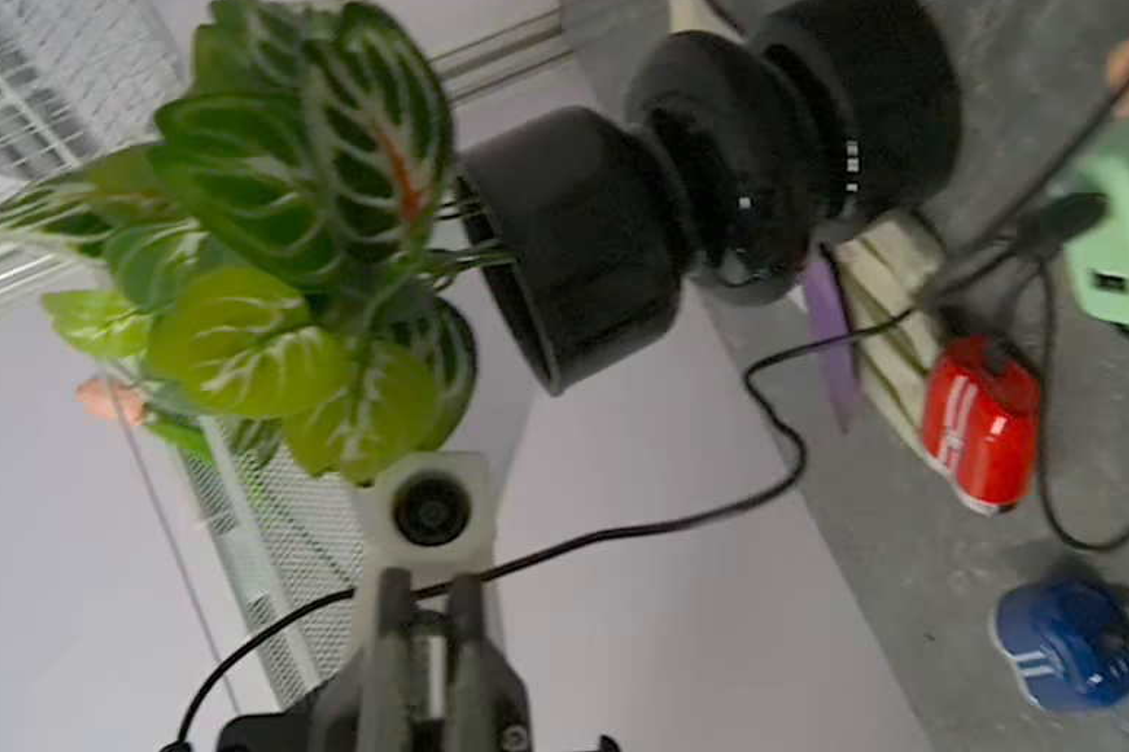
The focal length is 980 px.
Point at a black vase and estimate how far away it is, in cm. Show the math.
Pixel: (782, 139)
Opposite edges: (511, 257), (951, 70)
Size in the image = sqrt((951 - 511)**2 + (257 - 70)**2) = 478 px
Physical size ~ 17.7 cm
Distance from the camera = focal length * physical size / size in the image = 980 * 17.7 / 478 = 36.3 cm
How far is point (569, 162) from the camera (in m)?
0.336
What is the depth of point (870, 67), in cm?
36.2
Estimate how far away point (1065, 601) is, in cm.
42.1
